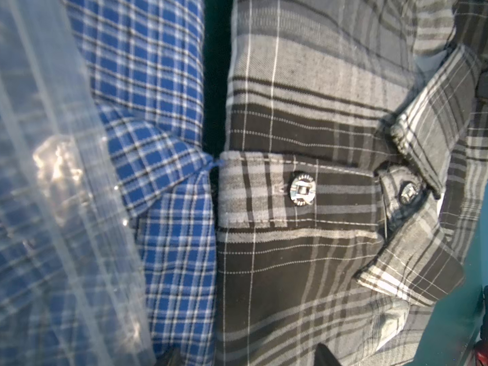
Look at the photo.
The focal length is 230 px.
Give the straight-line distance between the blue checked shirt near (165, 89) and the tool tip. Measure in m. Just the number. 0.095
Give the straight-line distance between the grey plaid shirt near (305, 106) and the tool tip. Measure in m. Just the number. 0.093
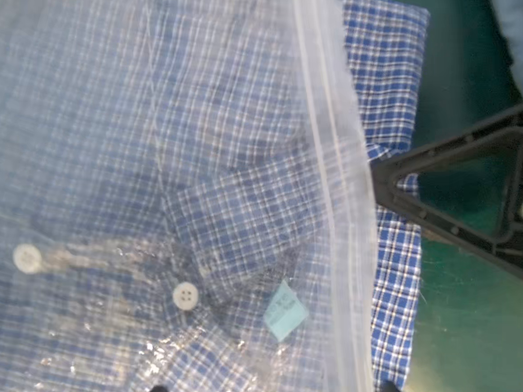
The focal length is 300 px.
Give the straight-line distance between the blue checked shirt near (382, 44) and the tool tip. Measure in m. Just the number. 0.164
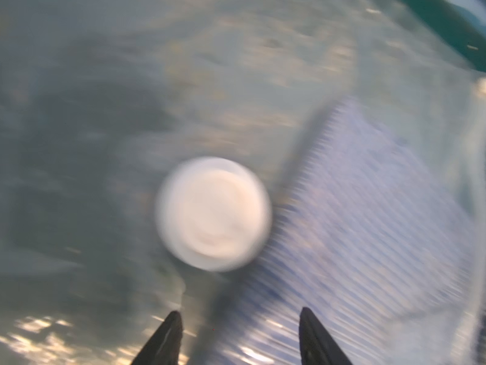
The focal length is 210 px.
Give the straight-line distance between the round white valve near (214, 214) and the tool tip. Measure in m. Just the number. 0.041
